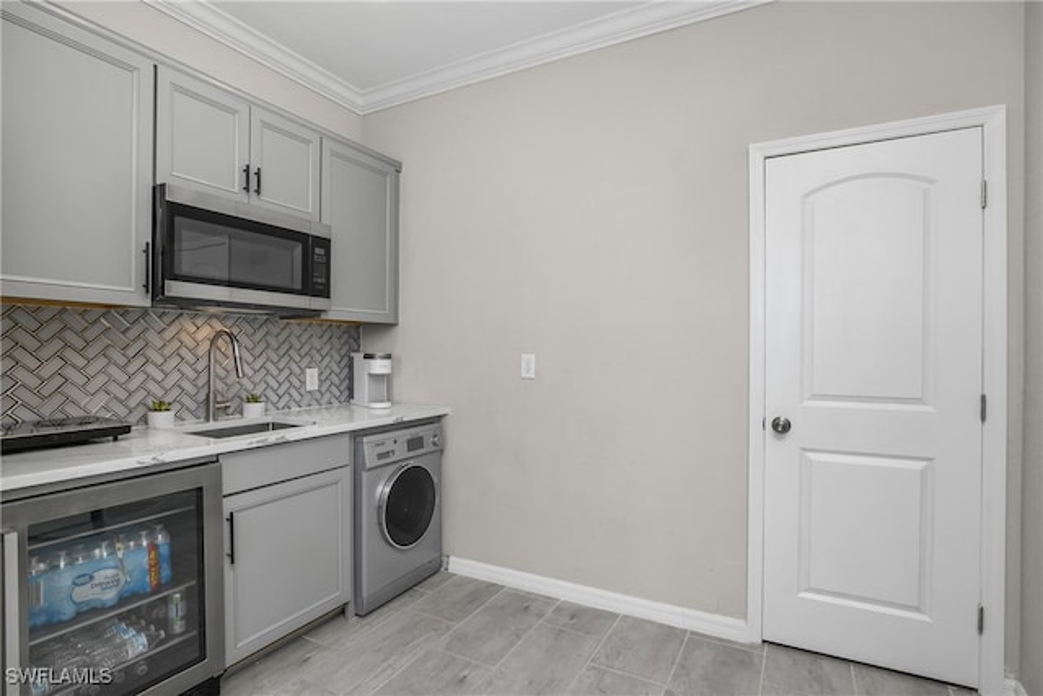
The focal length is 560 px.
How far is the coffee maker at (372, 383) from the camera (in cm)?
310.5
